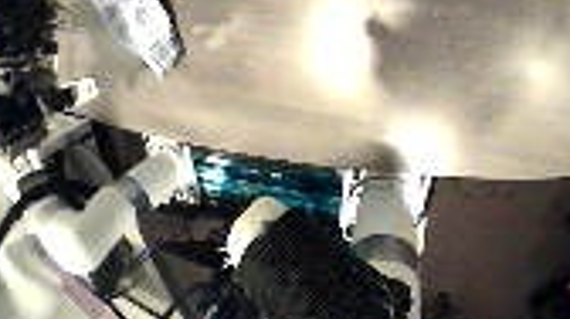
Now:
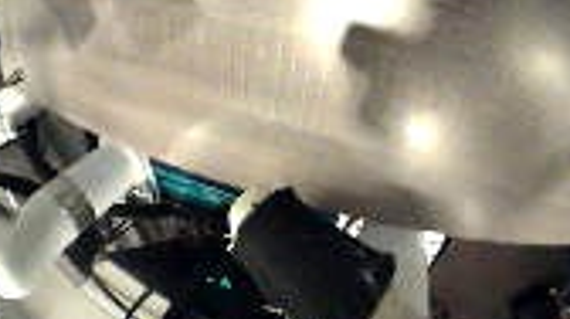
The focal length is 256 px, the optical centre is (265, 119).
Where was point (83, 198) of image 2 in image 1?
[142, 191]
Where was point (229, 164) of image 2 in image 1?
[267, 141]
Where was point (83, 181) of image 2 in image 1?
[142, 179]
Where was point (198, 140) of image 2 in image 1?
[246, 128]
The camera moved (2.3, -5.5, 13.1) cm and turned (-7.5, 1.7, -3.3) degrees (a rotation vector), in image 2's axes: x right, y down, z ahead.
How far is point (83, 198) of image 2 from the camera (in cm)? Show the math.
Same point in image 1: (142, 191)
Lens distortion: too large to triangulate
Depth: about 32.8 cm
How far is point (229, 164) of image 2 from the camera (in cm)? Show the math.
Same point in image 1: (267, 141)
Lens distortion: small
Corrected for the turn = (267, 141) rotated by (7.5, -1.7, 3.3) degrees = (259, 107)
Parallax in y = 107 - 164 = -57 px
Pixels from centre = 107 - 119 = -12 px
Depth = (focal length * move down - pixels from centre * move ahead) / parallax = (256 * (-5.5) - (-12) * 13.1) / (-57) = (-1408 - (-157.2)) / (-57) = -1250.8 / (-57) = 21.9 cm
